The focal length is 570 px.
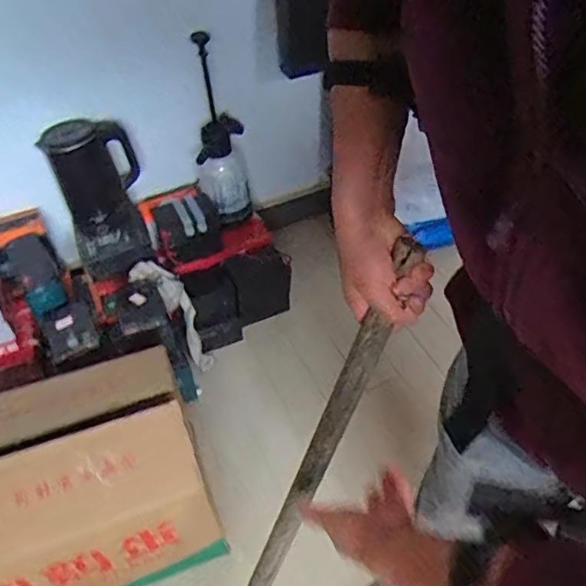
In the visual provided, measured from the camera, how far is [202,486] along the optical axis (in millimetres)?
908

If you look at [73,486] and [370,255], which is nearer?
[370,255]

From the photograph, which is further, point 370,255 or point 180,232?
point 180,232

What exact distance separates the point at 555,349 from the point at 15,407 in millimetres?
958

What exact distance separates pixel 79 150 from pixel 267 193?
1.637 ft

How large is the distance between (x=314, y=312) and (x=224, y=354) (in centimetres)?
30.0

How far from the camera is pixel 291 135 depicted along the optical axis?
1546mm

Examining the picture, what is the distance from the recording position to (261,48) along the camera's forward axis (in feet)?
4.311

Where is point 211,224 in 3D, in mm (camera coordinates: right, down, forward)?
(-200, -168, 1403)

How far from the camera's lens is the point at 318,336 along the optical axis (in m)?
1.671

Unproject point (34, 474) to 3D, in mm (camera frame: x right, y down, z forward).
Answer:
(-403, 282, 891)

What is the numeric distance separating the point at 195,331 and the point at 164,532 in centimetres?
52.9

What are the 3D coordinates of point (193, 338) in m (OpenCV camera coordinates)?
(-0.243, 0.111, 1.402)

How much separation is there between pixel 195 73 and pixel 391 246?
1.184 meters

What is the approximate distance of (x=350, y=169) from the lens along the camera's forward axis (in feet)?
1.642

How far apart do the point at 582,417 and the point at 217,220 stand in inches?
42.26

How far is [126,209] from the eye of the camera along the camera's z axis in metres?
1.372

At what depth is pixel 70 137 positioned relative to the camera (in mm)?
1244

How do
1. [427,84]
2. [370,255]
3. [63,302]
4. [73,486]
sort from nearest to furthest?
[427,84], [370,255], [73,486], [63,302]

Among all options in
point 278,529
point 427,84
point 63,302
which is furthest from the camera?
point 63,302

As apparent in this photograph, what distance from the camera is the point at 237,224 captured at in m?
1.451

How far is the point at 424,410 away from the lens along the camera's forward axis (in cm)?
123.7
